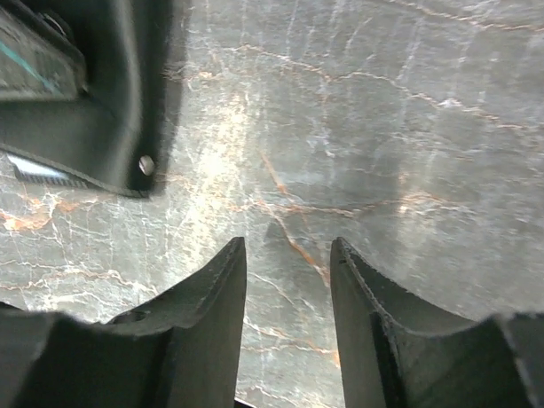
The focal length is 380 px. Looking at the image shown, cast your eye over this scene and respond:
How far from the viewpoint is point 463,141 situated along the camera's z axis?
0.487 feet

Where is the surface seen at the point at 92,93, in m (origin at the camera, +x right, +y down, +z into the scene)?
(-0.074, -0.046, 0.162)

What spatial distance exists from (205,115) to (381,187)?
3.22 inches

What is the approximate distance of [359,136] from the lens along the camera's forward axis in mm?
157

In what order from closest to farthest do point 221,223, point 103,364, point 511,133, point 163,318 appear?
point 103,364, point 163,318, point 511,133, point 221,223

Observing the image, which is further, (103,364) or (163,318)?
(163,318)

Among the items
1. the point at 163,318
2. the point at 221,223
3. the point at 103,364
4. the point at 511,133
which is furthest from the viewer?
the point at 221,223

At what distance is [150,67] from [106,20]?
0.93 inches

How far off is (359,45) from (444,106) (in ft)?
0.136

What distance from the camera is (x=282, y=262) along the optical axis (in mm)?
172

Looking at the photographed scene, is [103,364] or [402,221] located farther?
[402,221]

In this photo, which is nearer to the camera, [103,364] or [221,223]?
[103,364]

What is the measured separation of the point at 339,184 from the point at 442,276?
5.8 cm

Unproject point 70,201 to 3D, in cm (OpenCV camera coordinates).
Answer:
(-9.7, -0.1, 18.9)

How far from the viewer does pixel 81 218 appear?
0.190m

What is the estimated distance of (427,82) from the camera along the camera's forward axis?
0.486 ft

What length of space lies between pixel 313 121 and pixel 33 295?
16.7cm

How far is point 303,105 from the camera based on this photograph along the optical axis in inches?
6.28

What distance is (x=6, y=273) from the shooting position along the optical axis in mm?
204

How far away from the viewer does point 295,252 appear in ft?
0.558

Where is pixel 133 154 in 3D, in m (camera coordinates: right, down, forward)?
(-0.060, -0.021, 0.169)

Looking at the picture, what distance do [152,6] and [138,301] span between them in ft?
0.438

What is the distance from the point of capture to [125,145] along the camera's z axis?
0.167m
